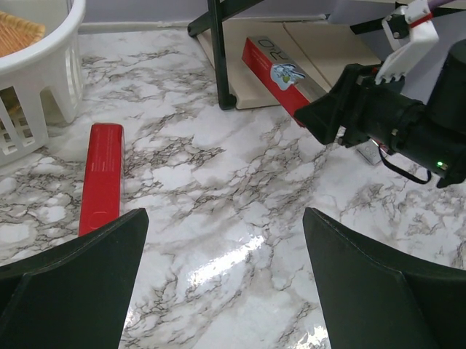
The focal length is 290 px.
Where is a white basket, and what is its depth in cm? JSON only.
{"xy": [47, 65], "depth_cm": 30.0}
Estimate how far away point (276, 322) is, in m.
0.352
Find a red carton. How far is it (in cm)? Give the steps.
Location: (103, 192)
Endpoints: (85, 178), (122, 182)
Span in pixels = √((122 - 85)² + (182 - 178)²) = 37 px
True span ≈ 4.2 cm
Depth = focal length · true span / span in pixels = 290 · 4.2 / 37 = 32.9 cm
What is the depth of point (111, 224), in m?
0.119
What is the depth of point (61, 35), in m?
0.284
